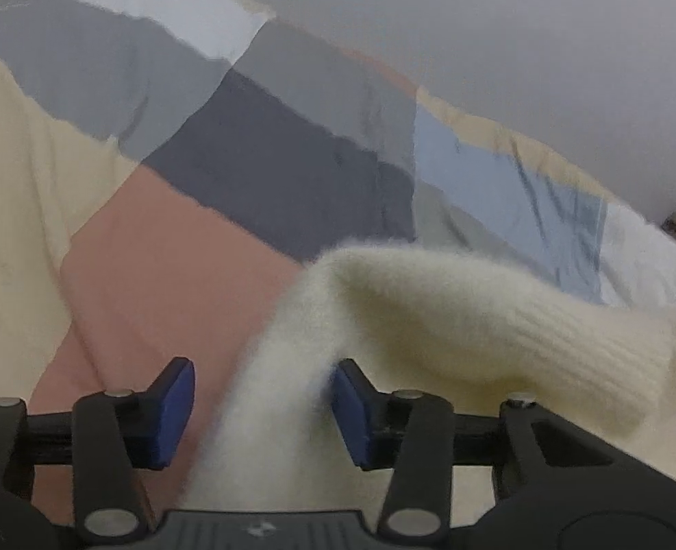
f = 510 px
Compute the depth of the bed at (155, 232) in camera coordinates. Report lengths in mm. approx. 238 mm
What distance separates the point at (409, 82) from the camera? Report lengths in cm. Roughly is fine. approx. 56 cm
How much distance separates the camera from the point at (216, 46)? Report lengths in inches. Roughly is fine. approx. 16 in
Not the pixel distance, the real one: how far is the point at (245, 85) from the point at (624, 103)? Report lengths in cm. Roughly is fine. approx. 96 cm
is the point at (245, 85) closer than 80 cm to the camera yes
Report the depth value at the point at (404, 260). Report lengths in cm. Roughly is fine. approx. 15 cm
